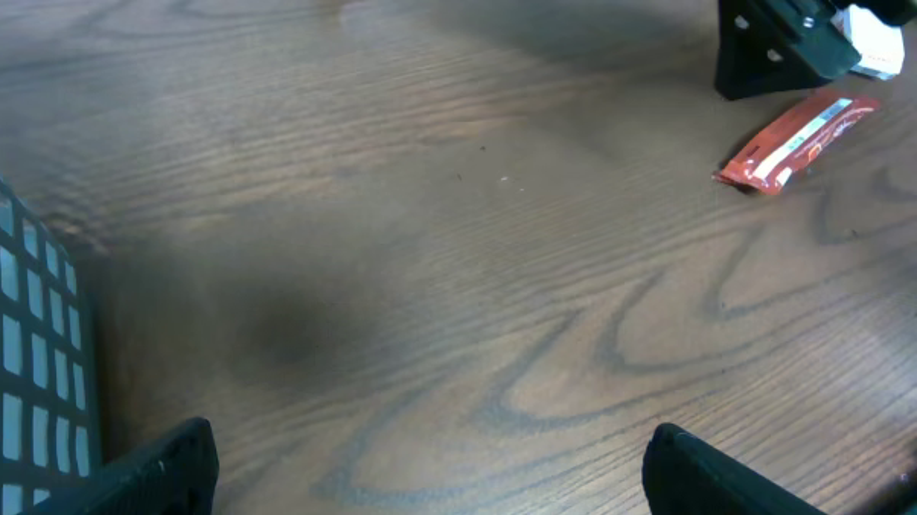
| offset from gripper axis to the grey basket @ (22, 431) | 0.169 m left, 0.075 m down. |
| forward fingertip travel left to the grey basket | 0.082 m. |
